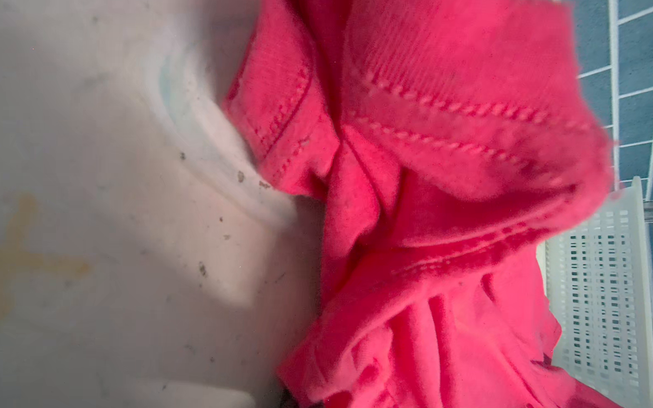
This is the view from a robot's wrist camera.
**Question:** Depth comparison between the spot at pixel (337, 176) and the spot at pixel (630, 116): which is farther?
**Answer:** The spot at pixel (630, 116) is the farther one.

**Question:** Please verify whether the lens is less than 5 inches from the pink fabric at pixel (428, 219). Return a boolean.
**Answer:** true

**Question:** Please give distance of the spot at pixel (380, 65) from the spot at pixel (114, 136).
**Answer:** Approximately 2.5 inches.

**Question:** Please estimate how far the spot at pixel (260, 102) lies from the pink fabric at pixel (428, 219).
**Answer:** It's about 2.2 inches.

